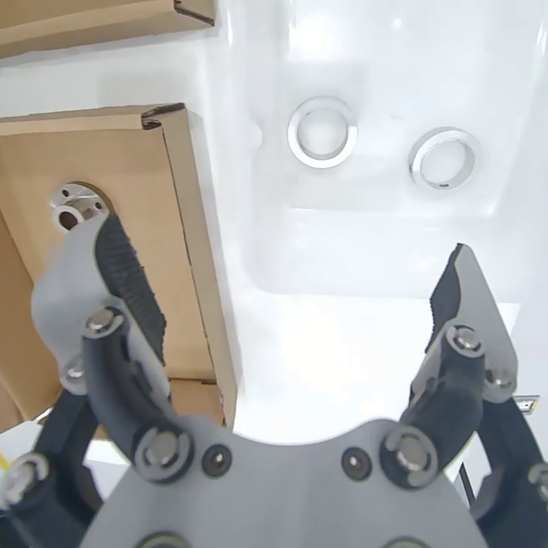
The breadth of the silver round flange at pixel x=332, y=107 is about 0.049 metres.
